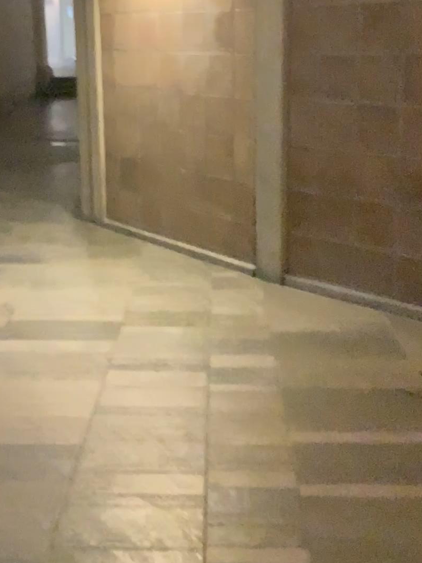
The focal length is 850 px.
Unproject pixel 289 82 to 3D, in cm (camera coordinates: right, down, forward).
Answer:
(43, -109, 458)

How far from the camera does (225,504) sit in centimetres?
275

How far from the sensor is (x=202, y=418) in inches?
130

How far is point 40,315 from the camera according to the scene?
14.4 feet

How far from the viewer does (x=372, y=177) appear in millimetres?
4379

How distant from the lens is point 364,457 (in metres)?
3.05

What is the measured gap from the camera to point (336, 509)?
2.74 metres

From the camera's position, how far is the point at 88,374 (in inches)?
146

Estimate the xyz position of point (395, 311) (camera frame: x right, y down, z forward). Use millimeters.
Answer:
(951, 151, 4428)

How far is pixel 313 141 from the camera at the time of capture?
4.57 m

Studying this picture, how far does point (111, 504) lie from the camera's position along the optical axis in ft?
8.99

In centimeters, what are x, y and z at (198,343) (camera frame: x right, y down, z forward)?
(-6, 29, 405)
